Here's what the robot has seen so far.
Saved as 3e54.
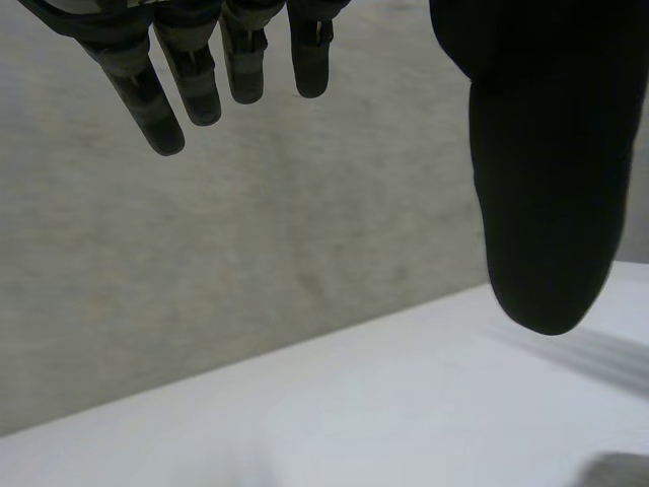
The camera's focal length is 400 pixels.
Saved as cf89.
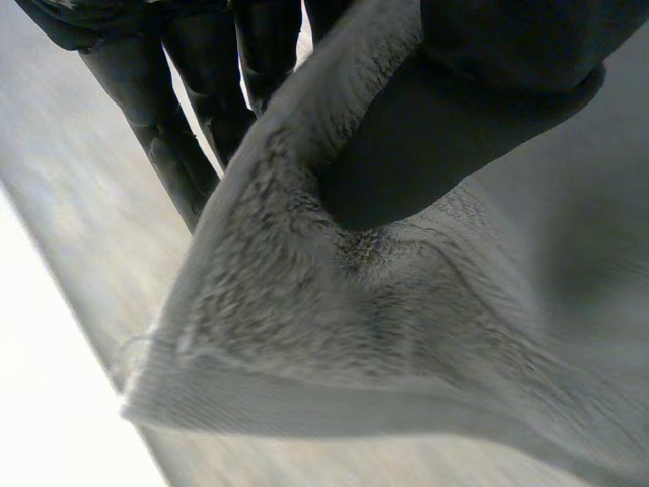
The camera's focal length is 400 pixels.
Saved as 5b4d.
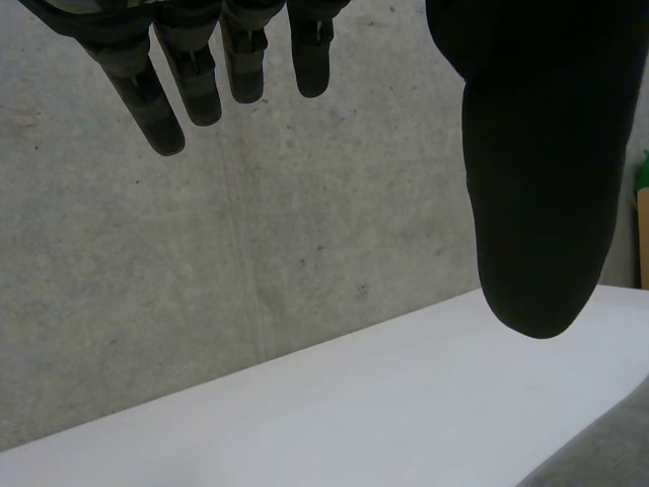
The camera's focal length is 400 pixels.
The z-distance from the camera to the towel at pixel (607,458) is 325 millimeters.
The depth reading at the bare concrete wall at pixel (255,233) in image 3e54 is 683 millimeters.
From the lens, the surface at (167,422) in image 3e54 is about 519 millimeters away.
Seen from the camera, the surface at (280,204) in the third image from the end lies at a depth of 694 millimeters.
